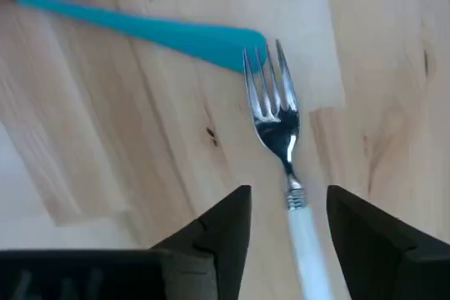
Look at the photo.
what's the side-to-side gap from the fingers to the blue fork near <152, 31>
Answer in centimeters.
6.5 left
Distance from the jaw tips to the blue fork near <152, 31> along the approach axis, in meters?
0.047
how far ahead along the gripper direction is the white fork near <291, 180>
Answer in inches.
1.6
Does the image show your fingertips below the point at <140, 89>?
yes
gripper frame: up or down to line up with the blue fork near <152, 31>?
up
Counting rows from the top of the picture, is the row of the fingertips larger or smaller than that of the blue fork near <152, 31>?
larger
